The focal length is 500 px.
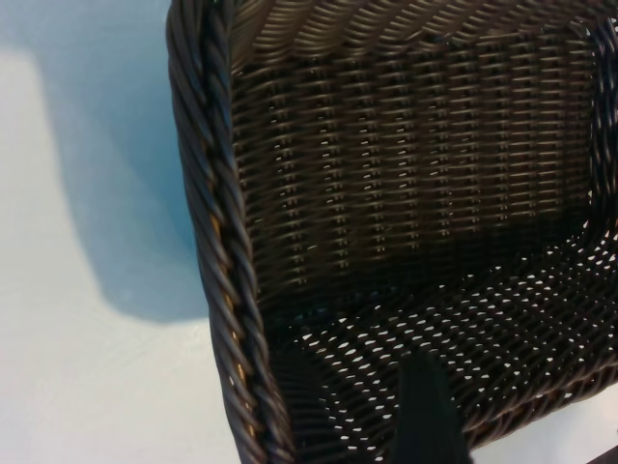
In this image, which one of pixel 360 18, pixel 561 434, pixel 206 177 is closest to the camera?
pixel 206 177

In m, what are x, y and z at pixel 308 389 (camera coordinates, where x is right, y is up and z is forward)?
(-0.002, -0.048, 0.143)

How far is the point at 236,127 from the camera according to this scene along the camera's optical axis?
0.142m

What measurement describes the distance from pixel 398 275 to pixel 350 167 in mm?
42

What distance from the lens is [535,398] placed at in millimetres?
144

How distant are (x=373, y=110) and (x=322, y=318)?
0.069 meters

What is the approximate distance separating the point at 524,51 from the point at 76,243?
159mm

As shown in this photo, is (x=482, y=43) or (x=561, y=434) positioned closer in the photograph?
(x=482, y=43)

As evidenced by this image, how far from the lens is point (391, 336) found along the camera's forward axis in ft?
0.522

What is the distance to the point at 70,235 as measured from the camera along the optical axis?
0.442 feet

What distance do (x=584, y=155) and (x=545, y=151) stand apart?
0.82 inches

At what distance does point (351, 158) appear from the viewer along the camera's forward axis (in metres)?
0.160

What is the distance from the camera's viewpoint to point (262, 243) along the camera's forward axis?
15.3cm

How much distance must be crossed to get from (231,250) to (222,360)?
0.024m

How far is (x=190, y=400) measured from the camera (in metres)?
0.167

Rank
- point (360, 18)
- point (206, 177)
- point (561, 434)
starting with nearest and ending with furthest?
point (206, 177) → point (360, 18) → point (561, 434)

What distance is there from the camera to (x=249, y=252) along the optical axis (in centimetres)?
10.5

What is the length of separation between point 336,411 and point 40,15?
125 millimetres

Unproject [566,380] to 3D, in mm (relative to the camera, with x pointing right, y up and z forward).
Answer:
(74, -47, 148)

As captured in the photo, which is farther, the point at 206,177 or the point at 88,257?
the point at 88,257

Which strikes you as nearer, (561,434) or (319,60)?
(319,60)

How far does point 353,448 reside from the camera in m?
0.128

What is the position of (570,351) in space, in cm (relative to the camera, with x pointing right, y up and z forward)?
(7.9, -4.1, 15.6)
